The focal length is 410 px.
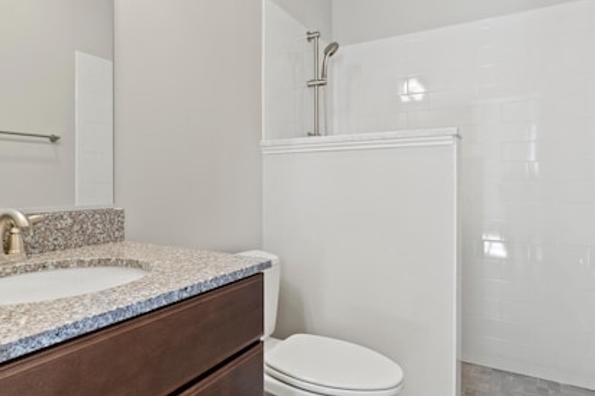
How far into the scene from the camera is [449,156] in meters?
1.59

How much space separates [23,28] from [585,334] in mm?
2722

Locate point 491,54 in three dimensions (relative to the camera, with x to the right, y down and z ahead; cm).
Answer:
(109, -82, 243)

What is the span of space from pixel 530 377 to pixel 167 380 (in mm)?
2295

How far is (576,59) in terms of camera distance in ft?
7.36

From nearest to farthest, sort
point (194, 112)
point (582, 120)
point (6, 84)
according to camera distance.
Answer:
point (6, 84)
point (194, 112)
point (582, 120)

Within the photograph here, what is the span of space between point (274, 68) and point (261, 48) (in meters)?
0.14

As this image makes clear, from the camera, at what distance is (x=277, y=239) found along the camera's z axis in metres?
2.00

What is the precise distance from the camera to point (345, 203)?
183 centimetres

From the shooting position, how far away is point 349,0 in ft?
9.23

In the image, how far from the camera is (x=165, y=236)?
1.42m

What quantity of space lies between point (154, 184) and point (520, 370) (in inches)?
86.5

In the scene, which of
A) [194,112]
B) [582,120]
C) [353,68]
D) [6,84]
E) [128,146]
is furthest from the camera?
[353,68]

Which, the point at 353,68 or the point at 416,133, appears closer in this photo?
the point at 416,133

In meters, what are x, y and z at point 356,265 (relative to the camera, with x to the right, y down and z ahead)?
(0.25, 0.29, 1.82)

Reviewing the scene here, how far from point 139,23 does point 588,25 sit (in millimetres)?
2203

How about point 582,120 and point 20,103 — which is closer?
point 20,103

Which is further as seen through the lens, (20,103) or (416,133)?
(416,133)

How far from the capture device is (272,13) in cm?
207

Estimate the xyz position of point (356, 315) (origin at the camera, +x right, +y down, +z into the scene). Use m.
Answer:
(0.25, 0.51, 1.82)

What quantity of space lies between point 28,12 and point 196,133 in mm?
702

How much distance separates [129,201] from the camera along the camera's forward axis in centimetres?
128

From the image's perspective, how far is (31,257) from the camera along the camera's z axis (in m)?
0.94
